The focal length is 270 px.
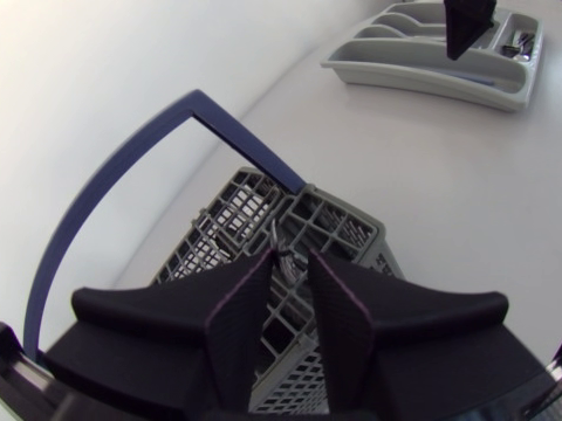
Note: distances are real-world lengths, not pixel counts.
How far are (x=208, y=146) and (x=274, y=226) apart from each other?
522 millimetres

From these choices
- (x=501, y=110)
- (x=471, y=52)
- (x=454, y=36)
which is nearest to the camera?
(x=454, y=36)

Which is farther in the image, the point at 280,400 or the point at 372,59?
the point at 372,59

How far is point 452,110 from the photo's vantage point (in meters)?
0.27

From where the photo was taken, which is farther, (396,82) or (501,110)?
(396,82)

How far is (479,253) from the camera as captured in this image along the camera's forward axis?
17.5cm

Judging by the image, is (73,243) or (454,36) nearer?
(454,36)

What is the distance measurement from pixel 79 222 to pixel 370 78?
426 mm

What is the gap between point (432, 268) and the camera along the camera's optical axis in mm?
197

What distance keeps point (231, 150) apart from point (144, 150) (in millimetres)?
460

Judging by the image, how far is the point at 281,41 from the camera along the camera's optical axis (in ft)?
2.08

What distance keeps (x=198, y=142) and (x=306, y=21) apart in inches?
19.41

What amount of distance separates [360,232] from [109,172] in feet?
0.40

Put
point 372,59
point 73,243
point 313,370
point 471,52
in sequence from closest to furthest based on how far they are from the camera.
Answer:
point 313,370, point 471,52, point 372,59, point 73,243

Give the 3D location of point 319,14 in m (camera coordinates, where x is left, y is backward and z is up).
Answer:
(-0.117, -0.669, 0.619)

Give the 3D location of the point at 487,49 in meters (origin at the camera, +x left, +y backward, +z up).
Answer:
(-0.277, -0.223, 0.210)

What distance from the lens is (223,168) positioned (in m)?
0.52

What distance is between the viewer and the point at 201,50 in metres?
0.53

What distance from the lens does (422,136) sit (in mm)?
278

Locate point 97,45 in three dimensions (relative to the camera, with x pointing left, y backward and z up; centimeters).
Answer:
(39.5, -37.9, 33.9)

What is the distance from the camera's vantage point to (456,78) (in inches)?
9.23

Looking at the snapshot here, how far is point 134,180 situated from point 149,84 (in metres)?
0.22

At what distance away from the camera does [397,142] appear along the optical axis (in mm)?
297
